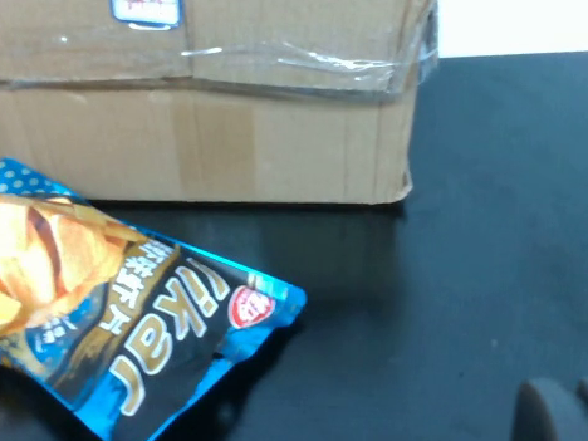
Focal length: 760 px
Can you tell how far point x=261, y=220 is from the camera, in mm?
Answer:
Approximately 512 mm.
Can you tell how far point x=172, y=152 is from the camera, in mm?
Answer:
Approximately 496 mm.
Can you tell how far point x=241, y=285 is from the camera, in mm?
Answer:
Approximately 436 mm.
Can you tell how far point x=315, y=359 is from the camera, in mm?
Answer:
Approximately 422 mm.
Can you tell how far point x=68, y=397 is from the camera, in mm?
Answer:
Approximately 364 mm.
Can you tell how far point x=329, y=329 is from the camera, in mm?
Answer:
Approximately 439 mm.
